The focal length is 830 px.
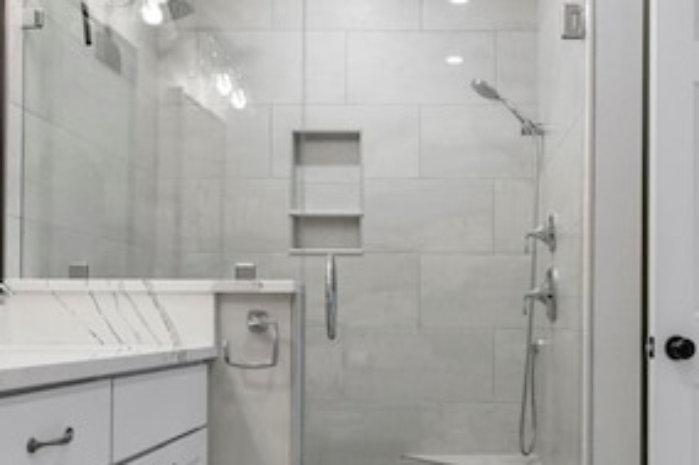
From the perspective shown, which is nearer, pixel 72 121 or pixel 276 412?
pixel 276 412

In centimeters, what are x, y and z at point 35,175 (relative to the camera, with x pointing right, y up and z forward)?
(-91, 16, 253)

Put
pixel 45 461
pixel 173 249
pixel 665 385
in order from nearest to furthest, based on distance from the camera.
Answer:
1. pixel 45 461
2. pixel 665 385
3. pixel 173 249

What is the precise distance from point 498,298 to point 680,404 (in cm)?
80

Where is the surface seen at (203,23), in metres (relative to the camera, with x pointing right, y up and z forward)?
(-0.45, 0.64, 2.69)

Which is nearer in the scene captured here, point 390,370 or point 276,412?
point 276,412

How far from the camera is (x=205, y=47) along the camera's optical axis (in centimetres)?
268

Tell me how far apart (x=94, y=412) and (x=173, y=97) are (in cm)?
138

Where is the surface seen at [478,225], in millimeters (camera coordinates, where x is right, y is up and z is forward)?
(452, 22, 2840)

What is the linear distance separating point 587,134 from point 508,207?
1.91 ft

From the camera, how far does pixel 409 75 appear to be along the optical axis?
9.72 feet

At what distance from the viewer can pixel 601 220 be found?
2186 millimetres

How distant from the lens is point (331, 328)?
2.58 metres

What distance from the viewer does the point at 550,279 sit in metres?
2.61

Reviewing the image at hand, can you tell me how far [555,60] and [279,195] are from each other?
3.20 feet

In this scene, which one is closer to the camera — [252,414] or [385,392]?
[252,414]

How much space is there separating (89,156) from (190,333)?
0.75 metres

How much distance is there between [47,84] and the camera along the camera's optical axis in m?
2.59

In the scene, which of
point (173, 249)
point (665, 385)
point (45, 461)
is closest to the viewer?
point (45, 461)

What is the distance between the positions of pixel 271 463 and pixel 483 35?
1.62m

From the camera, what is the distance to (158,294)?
2266 mm

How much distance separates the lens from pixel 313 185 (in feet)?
8.86

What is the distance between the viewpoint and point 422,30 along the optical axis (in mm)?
2982
